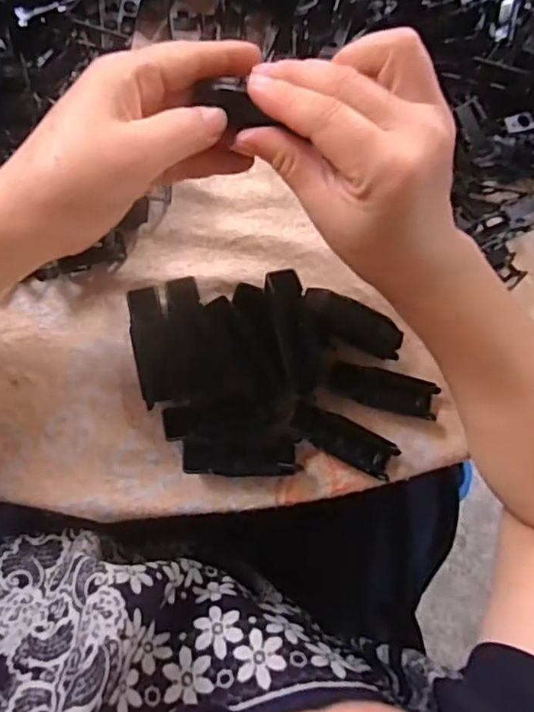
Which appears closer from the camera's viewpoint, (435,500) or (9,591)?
(9,591)

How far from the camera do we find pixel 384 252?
27.1 cm

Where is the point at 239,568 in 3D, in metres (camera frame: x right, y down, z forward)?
(-0.025, 0.160, 0.456)

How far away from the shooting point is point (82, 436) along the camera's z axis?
321 millimetres

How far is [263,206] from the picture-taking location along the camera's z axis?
1.175 feet

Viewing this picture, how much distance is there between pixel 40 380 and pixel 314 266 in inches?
6.95

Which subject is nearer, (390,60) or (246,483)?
(390,60)

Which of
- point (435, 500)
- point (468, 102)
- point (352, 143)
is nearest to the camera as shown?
point (352, 143)

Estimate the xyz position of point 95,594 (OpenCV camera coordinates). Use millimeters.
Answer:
(-82, 110, 271)

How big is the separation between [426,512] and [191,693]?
26.3cm

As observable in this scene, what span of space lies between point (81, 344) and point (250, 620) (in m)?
0.173

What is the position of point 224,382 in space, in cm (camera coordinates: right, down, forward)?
(-2.6, 1.4, 32.6)

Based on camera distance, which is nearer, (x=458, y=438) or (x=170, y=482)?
(x=170, y=482)

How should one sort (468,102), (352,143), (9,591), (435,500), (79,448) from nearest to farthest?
(352,143)
(9,591)
(79,448)
(468,102)
(435,500)

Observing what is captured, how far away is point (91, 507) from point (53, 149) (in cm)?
19.5

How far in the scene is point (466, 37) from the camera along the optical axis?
1.174 ft

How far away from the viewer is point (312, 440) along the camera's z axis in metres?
0.348

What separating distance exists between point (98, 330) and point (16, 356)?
0.048m

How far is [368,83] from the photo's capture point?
0.243 metres

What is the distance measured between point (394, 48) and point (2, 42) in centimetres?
21.5

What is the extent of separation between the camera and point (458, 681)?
307 mm

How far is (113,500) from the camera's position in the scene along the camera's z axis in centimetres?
32.2

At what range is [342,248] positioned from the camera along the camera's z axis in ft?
0.910
